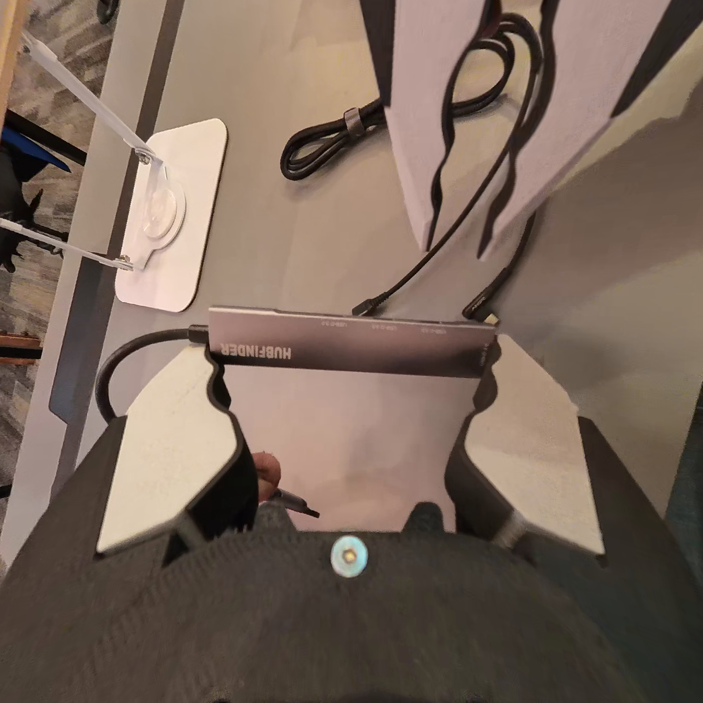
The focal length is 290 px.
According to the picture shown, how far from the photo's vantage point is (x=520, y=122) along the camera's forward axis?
0.637 ft

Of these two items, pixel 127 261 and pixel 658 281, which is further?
pixel 127 261

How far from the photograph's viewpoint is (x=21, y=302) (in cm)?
229.3

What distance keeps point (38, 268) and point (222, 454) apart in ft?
10.559

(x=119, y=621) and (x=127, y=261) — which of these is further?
(x=127, y=261)

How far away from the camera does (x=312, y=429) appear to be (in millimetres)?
251

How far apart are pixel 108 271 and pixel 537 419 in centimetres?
54.0

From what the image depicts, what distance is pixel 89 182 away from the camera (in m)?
0.471

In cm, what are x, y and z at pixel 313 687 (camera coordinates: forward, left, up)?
(3.7, 0.5, -4.2)

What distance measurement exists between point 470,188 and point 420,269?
0.066 m

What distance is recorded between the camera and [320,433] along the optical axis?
247 millimetres

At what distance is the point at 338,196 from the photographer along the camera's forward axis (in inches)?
10.23

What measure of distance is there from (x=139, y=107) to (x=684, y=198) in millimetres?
613

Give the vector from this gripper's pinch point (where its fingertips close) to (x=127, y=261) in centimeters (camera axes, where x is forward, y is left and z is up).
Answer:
(21.7, 27.4, 9.9)

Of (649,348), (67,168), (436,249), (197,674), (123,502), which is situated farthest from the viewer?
(67,168)

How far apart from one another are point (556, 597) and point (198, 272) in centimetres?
37.1

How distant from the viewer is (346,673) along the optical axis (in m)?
0.038

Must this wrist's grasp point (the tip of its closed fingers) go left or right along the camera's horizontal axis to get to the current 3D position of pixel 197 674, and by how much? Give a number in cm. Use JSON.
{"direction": "left", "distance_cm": 2.0}

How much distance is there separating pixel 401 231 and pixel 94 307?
1.507 feet

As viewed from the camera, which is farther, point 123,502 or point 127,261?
point 127,261

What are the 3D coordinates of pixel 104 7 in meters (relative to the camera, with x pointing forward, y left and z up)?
(2.061, 1.728, 2.406)

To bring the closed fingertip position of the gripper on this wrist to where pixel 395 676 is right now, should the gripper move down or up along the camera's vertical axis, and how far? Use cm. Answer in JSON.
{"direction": "down", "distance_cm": 5.2}

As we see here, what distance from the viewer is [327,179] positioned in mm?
267

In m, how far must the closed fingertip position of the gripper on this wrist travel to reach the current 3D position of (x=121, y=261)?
0.360

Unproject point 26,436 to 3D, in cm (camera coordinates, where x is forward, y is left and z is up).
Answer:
(49.1, 54.0, -14.1)

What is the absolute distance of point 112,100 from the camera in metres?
0.461

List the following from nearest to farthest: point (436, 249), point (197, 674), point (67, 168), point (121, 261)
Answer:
point (197, 674) → point (436, 249) → point (121, 261) → point (67, 168)
